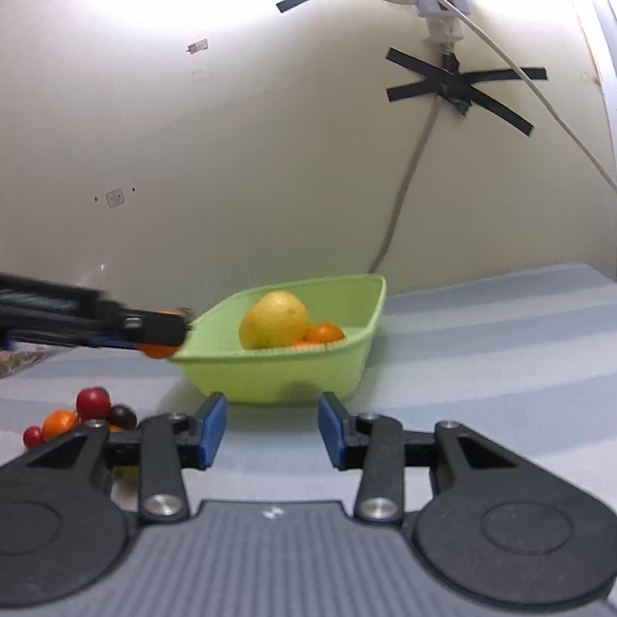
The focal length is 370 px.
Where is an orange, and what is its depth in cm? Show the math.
Location: (326, 332)
Endpoints: (305, 335), (342, 331)
Apparent size = √((342 - 305)² + (335 - 331)²) = 37 px
True size ≈ 3.2 cm
Depth = focal length · true size / apparent size = 370 · 3.2 / 37 = 32.0 cm
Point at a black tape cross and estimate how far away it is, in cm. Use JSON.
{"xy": [448, 83], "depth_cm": 33.5}
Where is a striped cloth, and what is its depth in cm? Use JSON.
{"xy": [552, 361], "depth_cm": 21.6}
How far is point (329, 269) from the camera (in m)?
0.477
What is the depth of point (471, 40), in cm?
30.4
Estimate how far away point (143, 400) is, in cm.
33.2
